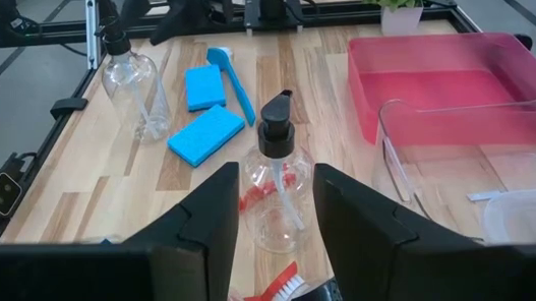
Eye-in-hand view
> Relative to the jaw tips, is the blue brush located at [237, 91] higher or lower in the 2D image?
Higher
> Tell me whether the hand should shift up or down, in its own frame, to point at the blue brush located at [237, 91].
Down
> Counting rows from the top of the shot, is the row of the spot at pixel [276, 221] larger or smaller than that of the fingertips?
Larger
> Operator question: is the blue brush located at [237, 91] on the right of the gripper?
No
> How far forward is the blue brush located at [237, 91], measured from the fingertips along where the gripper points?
415 millimetres
